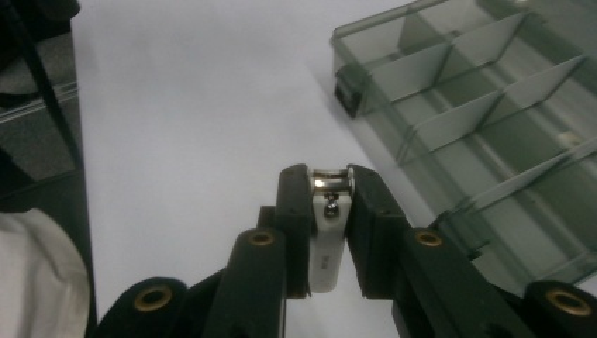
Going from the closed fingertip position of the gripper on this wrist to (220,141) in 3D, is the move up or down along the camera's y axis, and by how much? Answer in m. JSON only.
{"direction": "up", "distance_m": 0.027}

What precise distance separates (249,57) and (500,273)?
236 millimetres

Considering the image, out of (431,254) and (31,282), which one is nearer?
(431,254)

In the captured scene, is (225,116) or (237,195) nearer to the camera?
(237,195)

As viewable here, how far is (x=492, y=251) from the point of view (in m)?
0.139

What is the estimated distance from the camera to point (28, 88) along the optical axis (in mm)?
1194

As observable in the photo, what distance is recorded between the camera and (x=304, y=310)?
0.166 m

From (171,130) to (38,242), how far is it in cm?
13.7

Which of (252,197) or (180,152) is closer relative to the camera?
(252,197)

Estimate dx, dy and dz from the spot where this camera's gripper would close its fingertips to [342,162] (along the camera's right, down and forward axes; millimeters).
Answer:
(22, -11, 97)

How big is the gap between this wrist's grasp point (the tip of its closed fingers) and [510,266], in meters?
0.096

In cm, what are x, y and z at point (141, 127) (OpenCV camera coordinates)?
(-12.0, -3.2, 23.5)

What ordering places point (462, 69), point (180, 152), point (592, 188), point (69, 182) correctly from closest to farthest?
point (592, 188) < point (462, 69) < point (180, 152) < point (69, 182)

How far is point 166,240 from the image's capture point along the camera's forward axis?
0.625 ft

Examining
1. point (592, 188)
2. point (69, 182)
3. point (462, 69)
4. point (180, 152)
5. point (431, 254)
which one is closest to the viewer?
point (431, 254)

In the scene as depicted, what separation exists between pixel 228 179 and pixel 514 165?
0.609 feet

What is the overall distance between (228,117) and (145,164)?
6.8cm

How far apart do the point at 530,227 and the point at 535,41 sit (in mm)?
133

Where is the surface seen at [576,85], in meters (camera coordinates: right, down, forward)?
(0.185, -0.056, 0.202)

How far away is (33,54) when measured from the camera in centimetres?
28.0

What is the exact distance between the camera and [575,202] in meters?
0.165

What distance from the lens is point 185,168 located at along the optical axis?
0.215m

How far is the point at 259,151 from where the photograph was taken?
0.218 meters

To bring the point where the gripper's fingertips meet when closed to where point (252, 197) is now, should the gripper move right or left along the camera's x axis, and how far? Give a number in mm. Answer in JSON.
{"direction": "left", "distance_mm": 38}

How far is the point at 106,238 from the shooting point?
0.634 feet

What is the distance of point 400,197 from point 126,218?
0.178 m

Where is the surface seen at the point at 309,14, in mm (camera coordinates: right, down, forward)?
(11, -147, 291)
